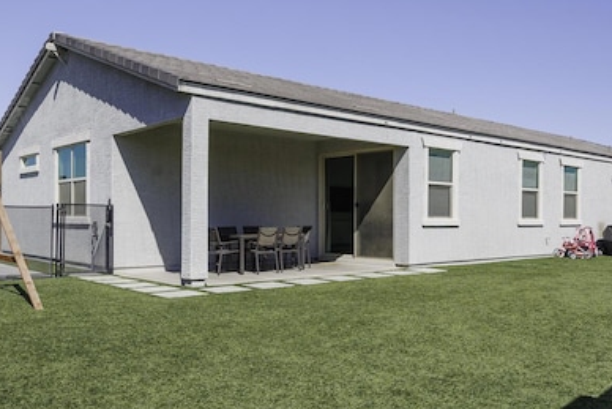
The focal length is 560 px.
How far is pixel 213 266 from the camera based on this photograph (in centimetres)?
1134

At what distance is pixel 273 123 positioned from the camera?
9.87 meters

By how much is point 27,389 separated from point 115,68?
844 centimetres

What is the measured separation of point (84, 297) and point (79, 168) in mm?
5660

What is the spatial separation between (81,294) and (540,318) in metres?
6.16

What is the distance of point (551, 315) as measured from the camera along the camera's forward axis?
248 inches

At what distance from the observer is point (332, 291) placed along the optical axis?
835cm

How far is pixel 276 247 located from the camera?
10.9 m

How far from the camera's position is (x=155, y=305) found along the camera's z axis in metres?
7.14

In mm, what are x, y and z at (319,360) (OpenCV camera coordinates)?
(112, 1245, 4440)

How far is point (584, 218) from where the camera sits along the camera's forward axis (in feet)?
53.7

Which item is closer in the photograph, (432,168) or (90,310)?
(90,310)

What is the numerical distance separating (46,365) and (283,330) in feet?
6.93

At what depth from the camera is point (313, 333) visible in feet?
17.9

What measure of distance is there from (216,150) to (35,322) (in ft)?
21.6

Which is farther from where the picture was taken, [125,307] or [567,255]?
[567,255]

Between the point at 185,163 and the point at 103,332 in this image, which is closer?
the point at 103,332

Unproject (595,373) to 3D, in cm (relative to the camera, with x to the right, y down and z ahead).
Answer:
(215, 125, 398)

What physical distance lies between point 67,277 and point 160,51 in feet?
17.6

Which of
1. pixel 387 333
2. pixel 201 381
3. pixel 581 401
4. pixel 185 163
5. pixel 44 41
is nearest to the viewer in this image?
pixel 581 401

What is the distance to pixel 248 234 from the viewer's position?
11146 mm

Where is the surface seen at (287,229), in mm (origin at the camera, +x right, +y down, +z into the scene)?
(-338, 501, 11049)

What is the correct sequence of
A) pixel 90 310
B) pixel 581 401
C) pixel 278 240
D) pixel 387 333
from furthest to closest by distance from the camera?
1. pixel 278 240
2. pixel 90 310
3. pixel 387 333
4. pixel 581 401
